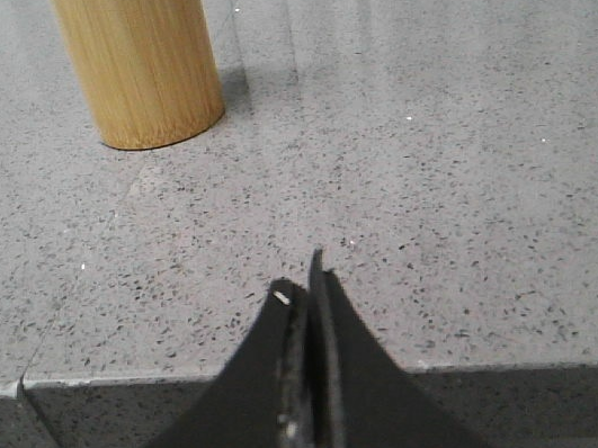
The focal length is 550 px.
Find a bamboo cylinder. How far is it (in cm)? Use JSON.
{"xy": [135, 25], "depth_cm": 28.8}
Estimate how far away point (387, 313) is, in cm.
19.2
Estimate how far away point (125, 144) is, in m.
0.32
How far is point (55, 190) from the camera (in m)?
0.30
